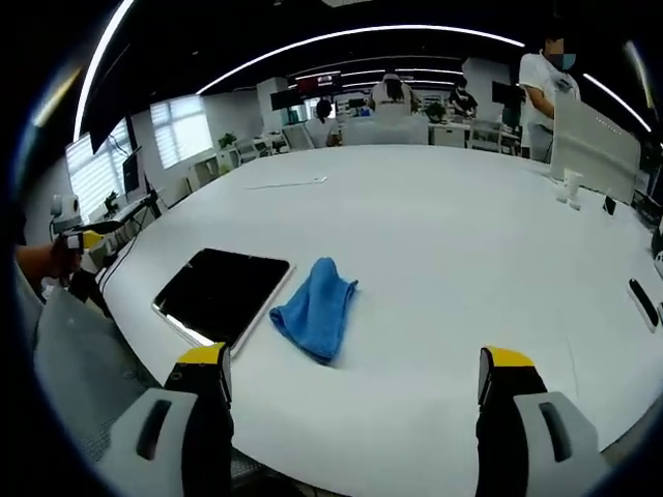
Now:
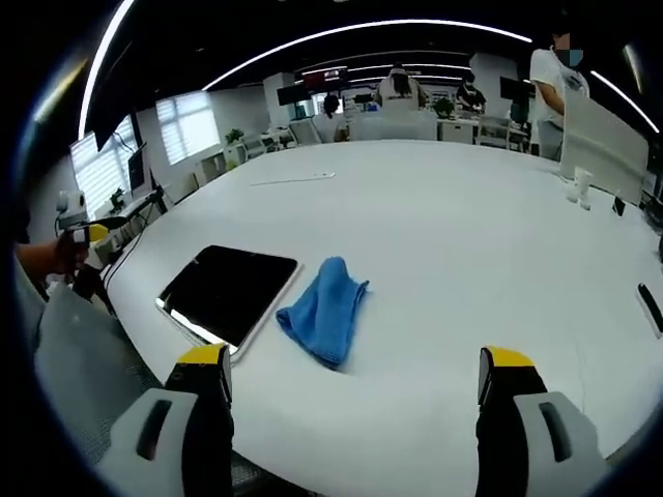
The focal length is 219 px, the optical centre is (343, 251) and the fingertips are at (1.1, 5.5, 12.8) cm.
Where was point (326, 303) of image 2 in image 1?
[318, 301]
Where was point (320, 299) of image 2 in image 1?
[312, 298]
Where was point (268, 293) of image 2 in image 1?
[261, 294]
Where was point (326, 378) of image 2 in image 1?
[320, 375]
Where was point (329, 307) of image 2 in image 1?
[321, 305]
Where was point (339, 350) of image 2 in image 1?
[330, 345]
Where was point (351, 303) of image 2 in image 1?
[342, 301]
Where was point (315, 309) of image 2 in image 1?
[307, 307]
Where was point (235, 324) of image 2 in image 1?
[229, 324]
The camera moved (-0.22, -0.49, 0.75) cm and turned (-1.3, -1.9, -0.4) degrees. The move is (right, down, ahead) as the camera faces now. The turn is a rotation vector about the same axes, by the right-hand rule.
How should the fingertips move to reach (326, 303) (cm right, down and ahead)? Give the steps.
Match in image 1: (318, 301)
Lens distortion: small
Corrected for the turn = (318, 301) rotated by (1.3, 1.9, 0.4) degrees = (325, 295)
Disparity in y = 295 - 303 = -8 px, too small to triangulate
Depth ~ 20.3 cm
Right of the camera = (x - centre x) * depth / focal length = (326 - 343) * 20.3 / 219 = -1.6 cm
Down from the camera = (y - centre y) * depth / focal length = (303 - 251) * 20.3 / 219 = 4.8 cm
From the fingertips = (right, down, depth) - fingertips = (-1.6, 4.8, 20.3) - (1.1, 5.5, 12.8) = (-2.7, -0.7, 7.5) cm
Is that point where the fingertips would close? no
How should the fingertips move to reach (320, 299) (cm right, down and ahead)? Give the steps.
Match in image 1: (312, 298)
Lens distortion: small
Corrected for the turn = (312, 298) rotated by (1.3, 1.9, 0.4) degrees = (319, 292)
Disparity in y = 292 - 299 = -7 px, too small to triangulate
Depth ~ 20.6 cm
Right of the camera = (x - centre x) * depth / focal length = (320 - 343) * 20.6 / 219 = -2.2 cm
Down from the camera = (y - centre y) * depth / focal length = (299 - 251) * 20.6 / 219 = 4.5 cm
From the fingertips = (right, down, depth) - fingertips = (-2.2, 4.5, 20.6) - (1.1, 5.5, 12.8) = (-3.3, -1.0, 7.8) cm
Is that point where the fingertips would close? no
